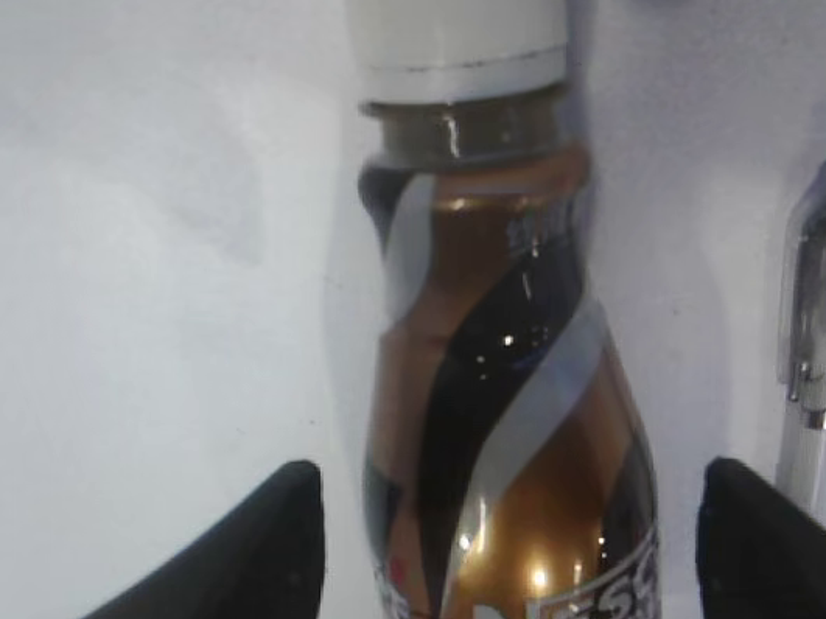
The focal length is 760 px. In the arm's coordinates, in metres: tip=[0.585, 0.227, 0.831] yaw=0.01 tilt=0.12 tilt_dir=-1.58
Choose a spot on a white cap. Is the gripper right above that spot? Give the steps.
White cap: at (444, 34)
Going straight down, the gripper lands at: (513, 505)
Error right in the picture ≈ -0.010 m
Error up in the picture ≈ 0.068 m
Picture right, in the arm's axes = (cos(yaw), sin(yaw)) = (cos(0.01), sin(0.01)) = (1.000, 0.010)
Picture up, in the arm's axes = (-sin(yaw), cos(yaw)) = (-0.010, 1.000)
Move = error right · picture right + error up · picture up = -0.010 · (1.000, 0.010) + 0.068 · (-0.010, 1.000) = (-0.011, 0.068) m
New position = tip + move = (0.585, 0.227) + (-0.011, 0.068) = (0.574, 0.295) m
Length of the move = √((-0.011)² + 0.068²) = 0.069 m
Lined up (within 0.02 m)? 0.069 ≥ 0.02, so no
